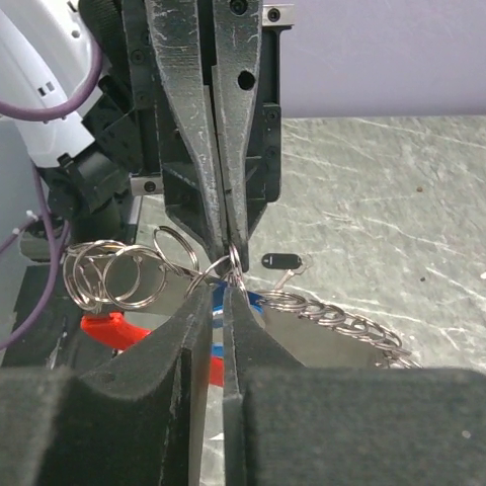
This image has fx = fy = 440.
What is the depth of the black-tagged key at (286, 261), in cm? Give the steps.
Physical span ≈ 5.0 cm
Edge pixels: (261, 261), (302, 261)
Span in pixels = 302 − 261 = 41 px
Distance = focal length × physical span ÷ span in pixels = 440 × 5.0 ÷ 41 = 53.7 cm
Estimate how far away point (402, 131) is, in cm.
71.2
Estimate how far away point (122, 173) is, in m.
0.49
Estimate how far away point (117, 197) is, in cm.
60.4
